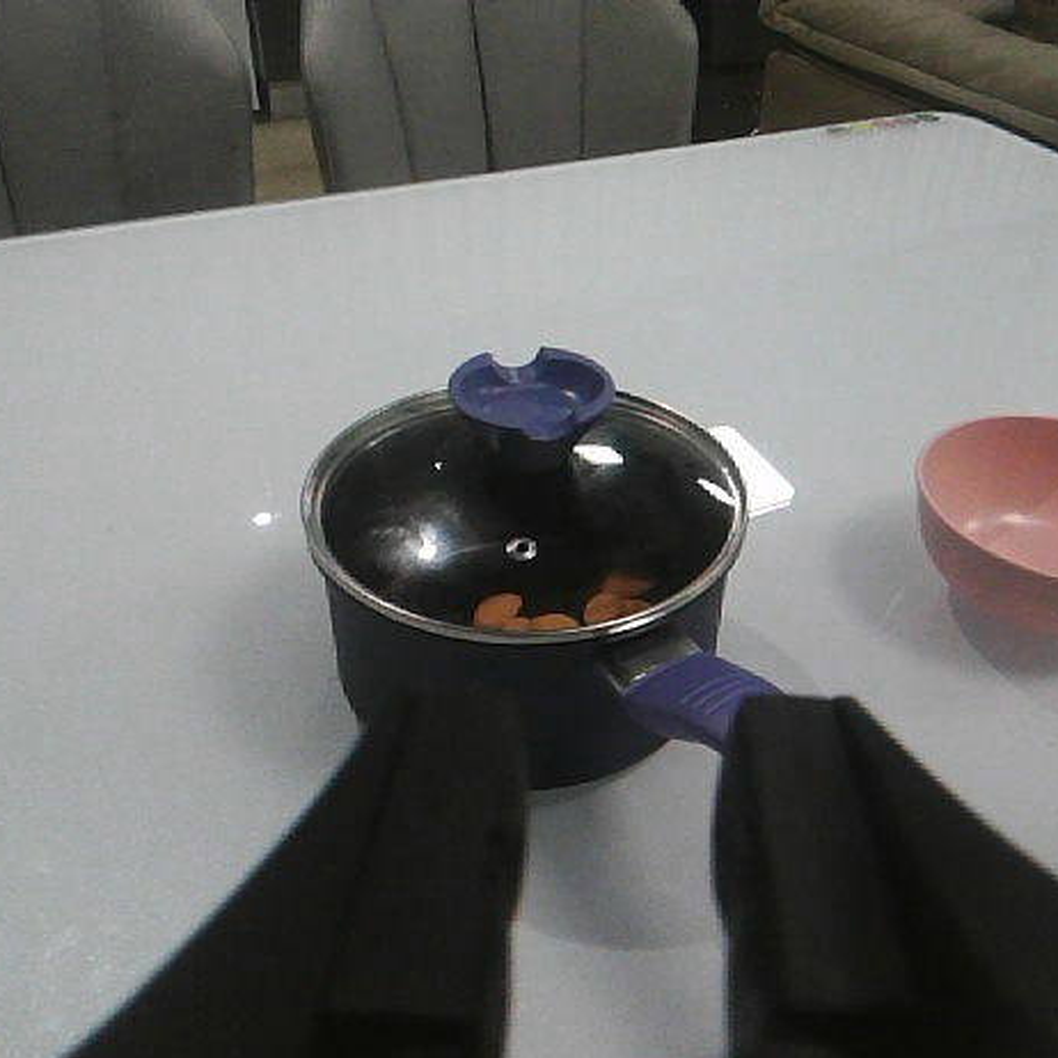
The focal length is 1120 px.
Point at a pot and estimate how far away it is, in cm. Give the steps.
Pixel: (525, 527)
Opposite edges: (488, 356), (589, 779)
Size in the image = sqrt((589 - 488)^2 + (779 - 356)^2) = 435 px
Real size ≈ 16.3 cm
Distance from the camera = focal length * real size / size in the image = 1120 * 16.3 / 435 = 42.0 cm
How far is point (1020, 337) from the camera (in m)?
0.76
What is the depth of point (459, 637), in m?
0.37
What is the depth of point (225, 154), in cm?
119.3
